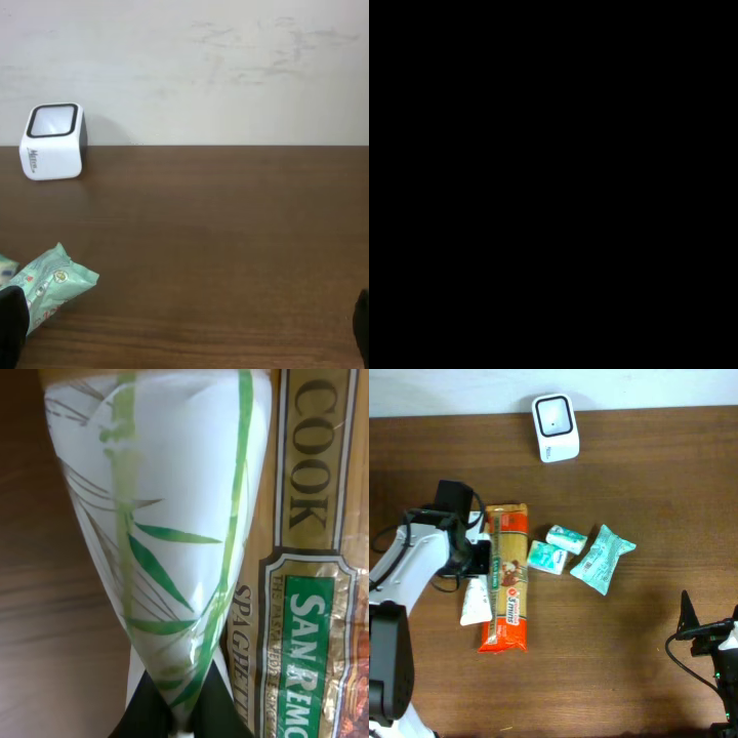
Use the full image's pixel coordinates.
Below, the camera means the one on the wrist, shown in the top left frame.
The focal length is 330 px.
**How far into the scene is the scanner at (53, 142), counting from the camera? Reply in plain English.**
Looking through the camera, the scanner at (53, 142) is about 0.502 m away.

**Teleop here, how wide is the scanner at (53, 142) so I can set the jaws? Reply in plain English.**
The width across the scanner at (53, 142) works out to 0.094 m.

